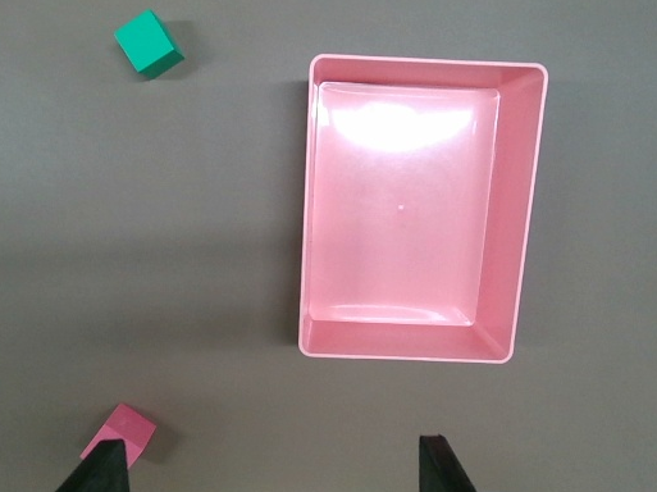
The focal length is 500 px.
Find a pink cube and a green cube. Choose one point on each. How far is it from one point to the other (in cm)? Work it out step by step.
Pink cube: at (126, 424), depth ≈ 63.2 cm
Green cube: at (145, 40), depth ≈ 53.9 cm
Gap in the image plane ≈ 45.4 cm
Depth gap = 63.2 - 53.9 = 9.3 cm
Straight-line distance = √(gap in the image plane² + depth gap²) = √(45.4² + 9.3²) = 46.3 cm
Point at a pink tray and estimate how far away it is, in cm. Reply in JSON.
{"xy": [421, 146], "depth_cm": 60.6}
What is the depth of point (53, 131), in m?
0.605
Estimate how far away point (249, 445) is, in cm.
68.7
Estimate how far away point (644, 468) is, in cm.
69.0
